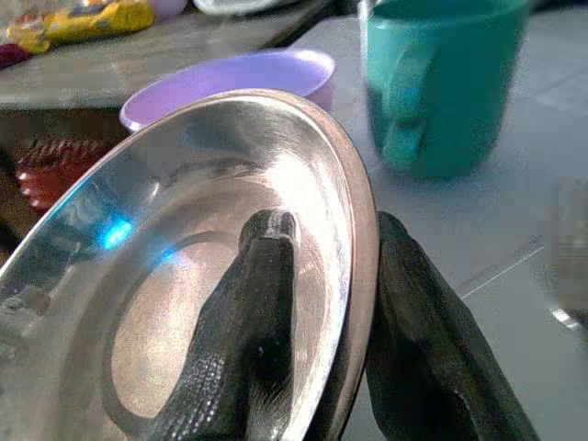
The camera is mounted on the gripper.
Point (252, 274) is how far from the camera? approximately 7.0 centimetres
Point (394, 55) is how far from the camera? approximately 16.2 centimetres
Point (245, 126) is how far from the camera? approximately 14.3 centimetres
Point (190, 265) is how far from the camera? approximately 15.8 centimetres
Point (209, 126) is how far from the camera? approximately 15.3 centimetres
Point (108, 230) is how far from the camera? approximately 17.3 centimetres
